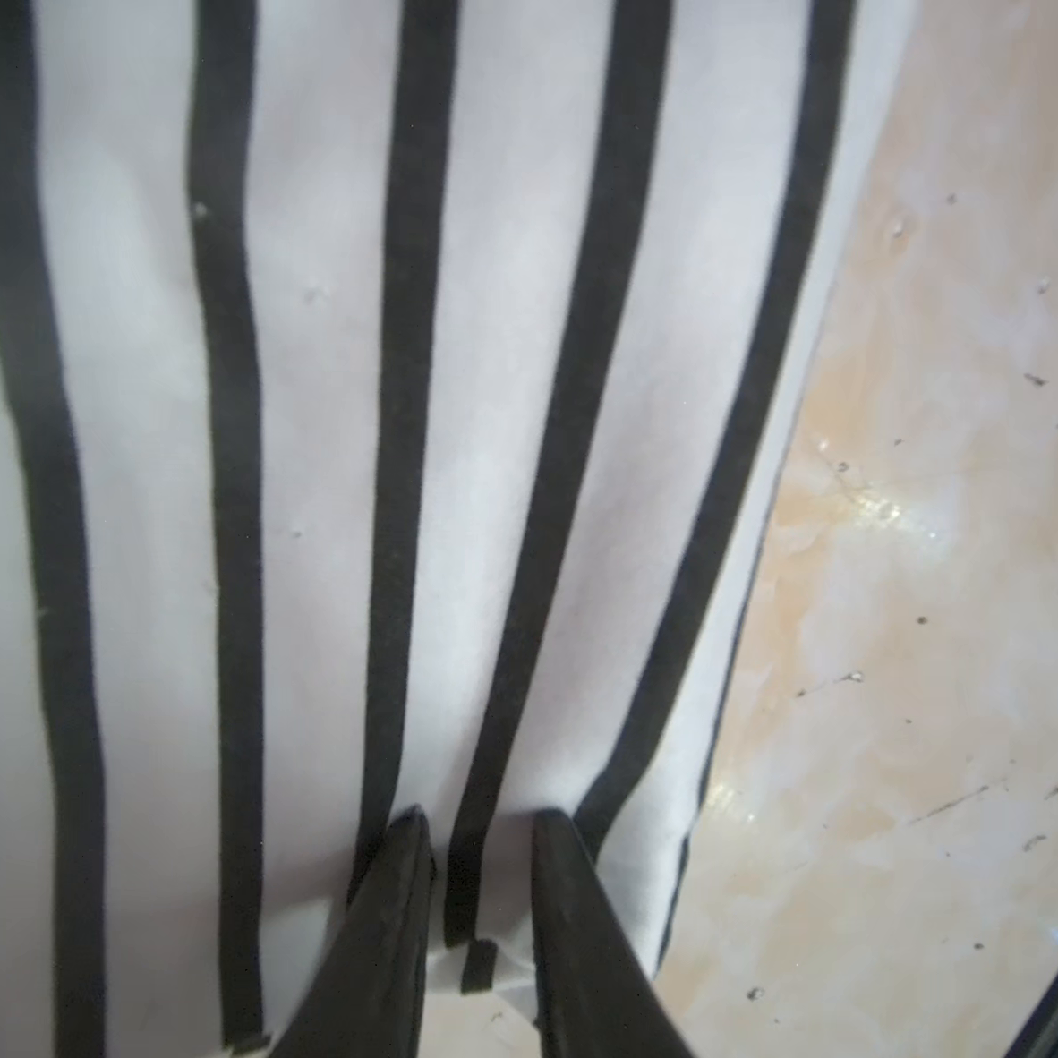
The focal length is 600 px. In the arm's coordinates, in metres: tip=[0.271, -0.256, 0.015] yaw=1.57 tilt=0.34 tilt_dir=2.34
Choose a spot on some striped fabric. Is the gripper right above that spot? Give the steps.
Striped fabric: pixel (205, 374)
Spot straight below the gripper: (460, 852)
Offset right in the image ≈ -0.030 m
Offset up in the image ≈ 0.070 m
Image right, in the arm's axes = (cos(yaw), sin(yaw)) = (cos(1.57), sin(1.57)) = (0.001, 1.000)
Image up, in the arm's axes = (-sin(yaw), cos(yaw)) = (-1.000, 0.001)
Move = offset right × image right + offset up × image up = -0.030 × (0.001, 1.000) + 0.070 × (-1.000, 0.001) = (-0.070, -0.030) m
Target = tip + move = (0.271, -0.256) + (-0.070, -0.030) = (0.201, -0.286) m
Distance to move = √((-0.070)² + (-0.030)²) = 0.076 m
Lined up (within 0.02 m)? 0.076 ≥ 0.02, so no
